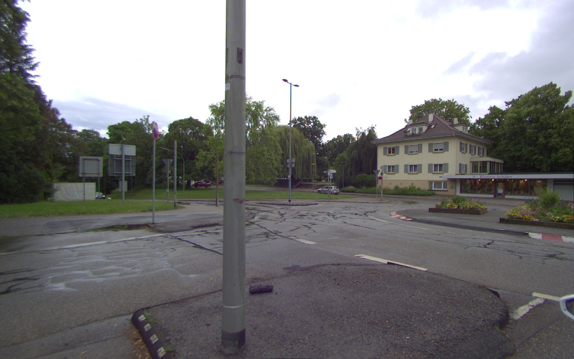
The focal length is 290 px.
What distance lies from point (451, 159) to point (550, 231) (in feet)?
128

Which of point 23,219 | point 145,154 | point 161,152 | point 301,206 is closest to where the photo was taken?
point 23,219

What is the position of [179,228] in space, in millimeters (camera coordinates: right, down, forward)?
(-3497, 1431, 9384)

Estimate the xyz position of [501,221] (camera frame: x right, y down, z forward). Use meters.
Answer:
(8.23, 1.48, 11.41)

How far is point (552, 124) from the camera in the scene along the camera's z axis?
4645 centimetres

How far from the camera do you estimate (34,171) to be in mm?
20131

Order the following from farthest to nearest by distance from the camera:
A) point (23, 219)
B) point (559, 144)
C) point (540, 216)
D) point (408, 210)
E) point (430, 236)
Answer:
point (559, 144)
point (408, 210)
point (540, 216)
point (23, 219)
point (430, 236)

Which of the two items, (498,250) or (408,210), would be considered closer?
(498,250)

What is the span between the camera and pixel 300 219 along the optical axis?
12375mm

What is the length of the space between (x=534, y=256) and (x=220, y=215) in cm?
1021

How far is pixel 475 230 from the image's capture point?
33.1 ft

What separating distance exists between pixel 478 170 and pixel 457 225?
43213 millimetres

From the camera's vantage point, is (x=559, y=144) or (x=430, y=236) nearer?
(x=430, y=236)

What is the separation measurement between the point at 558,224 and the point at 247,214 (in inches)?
473

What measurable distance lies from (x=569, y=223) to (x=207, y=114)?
1726 inches

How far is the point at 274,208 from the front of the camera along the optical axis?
17.5m

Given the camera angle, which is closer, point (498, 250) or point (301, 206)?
point (498, 250)

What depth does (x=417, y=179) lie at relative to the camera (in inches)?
1913

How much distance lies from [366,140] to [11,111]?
178 ft

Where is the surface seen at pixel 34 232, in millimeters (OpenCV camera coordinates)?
(-7421, 1413, 8572)

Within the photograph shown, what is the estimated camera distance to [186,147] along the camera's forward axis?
57651mm

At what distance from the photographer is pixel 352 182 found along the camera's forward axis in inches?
2275

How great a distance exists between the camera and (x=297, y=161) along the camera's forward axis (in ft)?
222
